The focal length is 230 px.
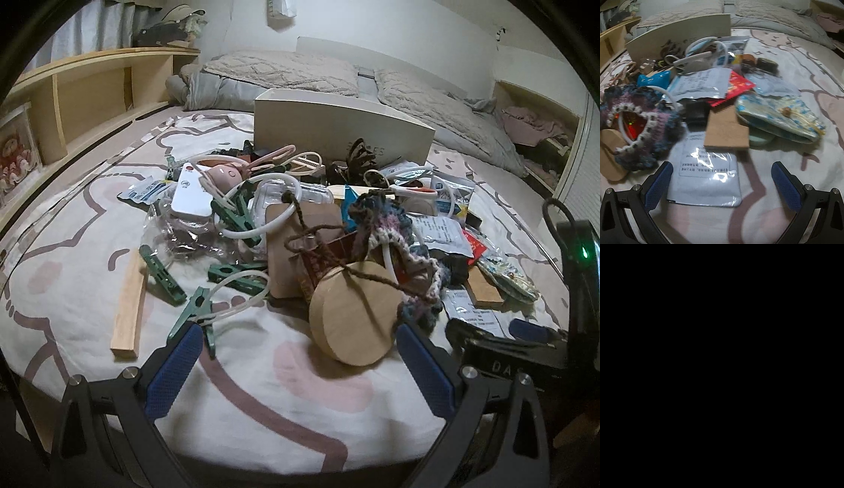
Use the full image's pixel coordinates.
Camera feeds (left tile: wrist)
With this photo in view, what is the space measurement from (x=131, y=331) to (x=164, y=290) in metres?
0.05

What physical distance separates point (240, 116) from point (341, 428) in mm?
658

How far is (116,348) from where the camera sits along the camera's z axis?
0.343 ft

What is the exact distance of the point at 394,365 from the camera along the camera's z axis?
0.14m

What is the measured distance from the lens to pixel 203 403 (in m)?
0.11

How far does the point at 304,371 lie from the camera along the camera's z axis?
0.13 metres

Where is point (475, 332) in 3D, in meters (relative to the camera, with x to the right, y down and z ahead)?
(0.122, 0.051, 0.117)

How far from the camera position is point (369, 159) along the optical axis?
0.27m

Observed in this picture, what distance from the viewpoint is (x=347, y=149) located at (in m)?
0.33

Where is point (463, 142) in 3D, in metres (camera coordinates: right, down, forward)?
(0.766, -0.533, 0.767)

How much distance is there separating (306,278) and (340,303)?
0.03 m

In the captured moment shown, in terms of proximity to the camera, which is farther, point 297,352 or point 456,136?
point 456,136

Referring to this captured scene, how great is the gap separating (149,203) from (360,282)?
0.25m

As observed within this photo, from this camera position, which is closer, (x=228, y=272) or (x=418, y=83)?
(x=228, y=272)

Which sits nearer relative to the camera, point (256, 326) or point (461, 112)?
point (256, 326)

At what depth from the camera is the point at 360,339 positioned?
0.423ft

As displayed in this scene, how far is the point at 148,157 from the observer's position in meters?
0.33

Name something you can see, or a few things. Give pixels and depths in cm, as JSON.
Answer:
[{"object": "white box", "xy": [337, 124], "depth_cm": 30.0}, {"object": "green clothes peg", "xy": [191, 313], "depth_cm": 13.9}, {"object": "white charger", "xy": [191, 191], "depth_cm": 20.3}, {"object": "round wooden disc", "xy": [355, 313], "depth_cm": 13.1}, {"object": "wooden stick", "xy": [129, 304], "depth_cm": 13.1}, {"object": "patterned bedsheet", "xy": [263, 376], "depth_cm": 12.9}]
